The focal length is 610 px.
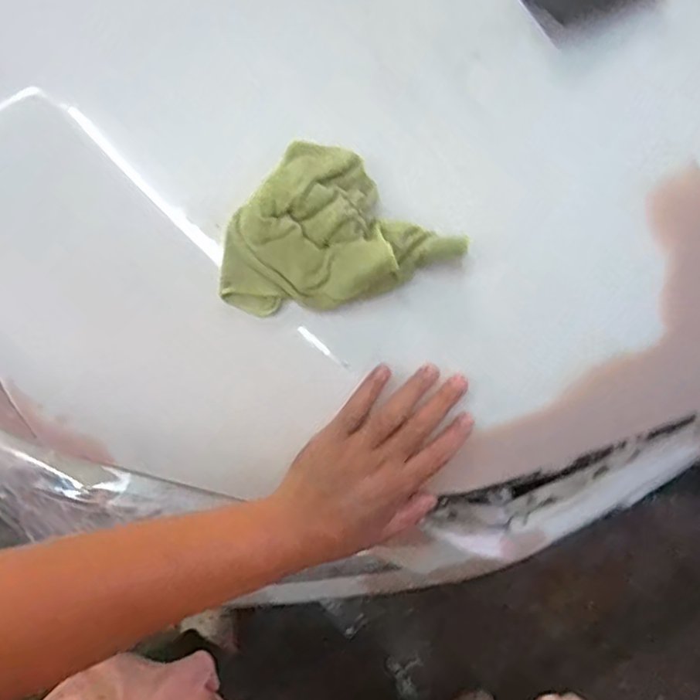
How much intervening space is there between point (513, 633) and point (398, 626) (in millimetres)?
262

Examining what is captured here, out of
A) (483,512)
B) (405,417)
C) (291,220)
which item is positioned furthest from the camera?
(483,512)

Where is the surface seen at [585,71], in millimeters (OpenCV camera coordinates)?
(190, -225, 491)

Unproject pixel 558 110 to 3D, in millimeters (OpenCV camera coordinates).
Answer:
(171, -197, 499)

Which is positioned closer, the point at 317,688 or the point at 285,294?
the point at 285,294

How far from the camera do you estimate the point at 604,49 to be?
0.490 metres

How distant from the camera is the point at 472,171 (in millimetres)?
526

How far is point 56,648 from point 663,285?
0.511 m

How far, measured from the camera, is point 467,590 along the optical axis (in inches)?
52.16

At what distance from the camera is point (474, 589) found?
131.9 centimetres

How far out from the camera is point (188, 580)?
1.288ft

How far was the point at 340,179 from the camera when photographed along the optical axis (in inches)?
17.01

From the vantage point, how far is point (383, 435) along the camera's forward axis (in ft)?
1.527

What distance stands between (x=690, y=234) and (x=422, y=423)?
0.925 feet

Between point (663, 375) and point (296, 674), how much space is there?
110.0 cm

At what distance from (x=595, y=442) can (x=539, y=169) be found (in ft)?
0.810

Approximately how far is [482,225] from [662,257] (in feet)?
0.496

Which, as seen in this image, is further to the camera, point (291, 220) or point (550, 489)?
point (550, 489)

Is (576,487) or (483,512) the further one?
(576,487)

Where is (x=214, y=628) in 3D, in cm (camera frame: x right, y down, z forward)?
(-27.9, 57.4, 125.0)

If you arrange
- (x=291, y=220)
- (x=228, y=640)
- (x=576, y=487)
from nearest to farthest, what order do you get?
(x=291, y=220) → (x=576, y=487) → (x=228, y=640)

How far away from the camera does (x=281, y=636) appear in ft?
4.312

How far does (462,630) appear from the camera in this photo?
52.26 inches
